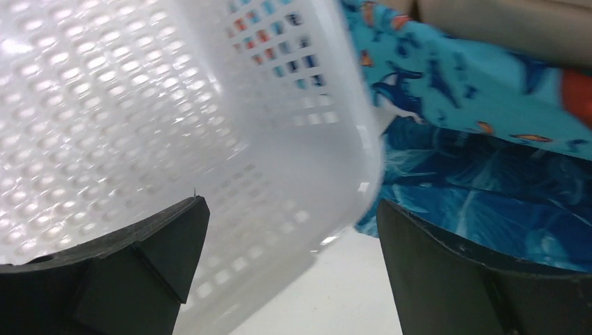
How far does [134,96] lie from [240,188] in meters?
0.097

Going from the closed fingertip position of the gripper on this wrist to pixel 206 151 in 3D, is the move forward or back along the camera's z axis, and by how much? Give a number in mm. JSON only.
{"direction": "forward", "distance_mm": 73}

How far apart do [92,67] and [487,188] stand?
0.976ft

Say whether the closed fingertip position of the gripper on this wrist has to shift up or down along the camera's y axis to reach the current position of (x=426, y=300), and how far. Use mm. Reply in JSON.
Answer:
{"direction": "down", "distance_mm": 22}

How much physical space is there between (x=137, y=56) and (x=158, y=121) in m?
0.042

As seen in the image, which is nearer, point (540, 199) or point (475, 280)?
point (475, 280)

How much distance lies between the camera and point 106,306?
7.4 cm

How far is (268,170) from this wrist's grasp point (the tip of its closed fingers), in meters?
0.100

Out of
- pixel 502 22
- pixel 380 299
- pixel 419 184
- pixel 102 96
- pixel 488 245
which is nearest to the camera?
pixel 502 22

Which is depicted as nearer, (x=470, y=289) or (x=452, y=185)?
(x=470, y=289)

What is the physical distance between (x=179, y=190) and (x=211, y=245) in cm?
5.1

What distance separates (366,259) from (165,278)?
0.250 m

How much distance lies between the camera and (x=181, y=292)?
11.8 centimetres

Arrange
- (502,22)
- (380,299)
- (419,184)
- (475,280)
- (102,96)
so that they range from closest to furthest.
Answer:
(475,280) → (502,22) → (102,96) → (419,184) → (380,299)

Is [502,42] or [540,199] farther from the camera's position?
[540,199]

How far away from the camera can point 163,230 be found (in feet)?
0.340

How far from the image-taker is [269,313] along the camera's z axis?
0.278 metres

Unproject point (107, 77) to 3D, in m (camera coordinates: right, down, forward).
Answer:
(-0.120, -0.058, 0.186)

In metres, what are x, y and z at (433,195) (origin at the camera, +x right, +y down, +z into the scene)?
(0.110, 0.020, 0.250)

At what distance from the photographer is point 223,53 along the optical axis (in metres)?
0.211

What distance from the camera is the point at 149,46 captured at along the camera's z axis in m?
0.193

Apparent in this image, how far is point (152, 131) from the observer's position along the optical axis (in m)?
0.204

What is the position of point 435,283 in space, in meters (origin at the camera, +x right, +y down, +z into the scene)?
(0.037, 0.030, 0.082)

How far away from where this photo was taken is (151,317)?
0.095 m

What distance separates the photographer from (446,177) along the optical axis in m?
0.268

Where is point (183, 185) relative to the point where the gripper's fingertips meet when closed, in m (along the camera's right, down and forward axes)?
(-0.080, -0.006, 0.071)

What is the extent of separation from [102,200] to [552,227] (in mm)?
301
